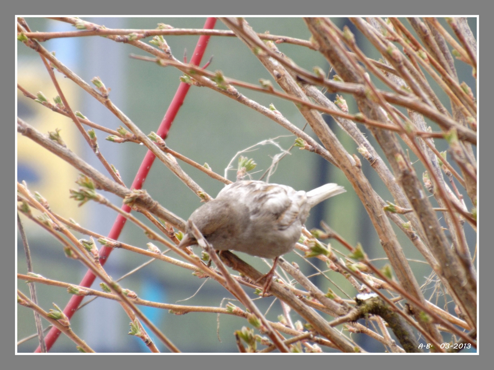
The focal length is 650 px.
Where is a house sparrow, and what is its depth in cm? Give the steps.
Pixel: (257, 217)
Edge pixels: (184, 234), (344, 191)
Span in the image = √((344 − 184)² + (234 − 191)²) = 166 px
Physical span ≈ 13.5 cm
Distance from the camera = focal length × physical span ÷ span in the image = 650 × 13.5 ÷ 166 = 52.9 cm
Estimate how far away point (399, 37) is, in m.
0.427
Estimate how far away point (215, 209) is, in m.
0.504
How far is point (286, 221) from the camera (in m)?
0.539
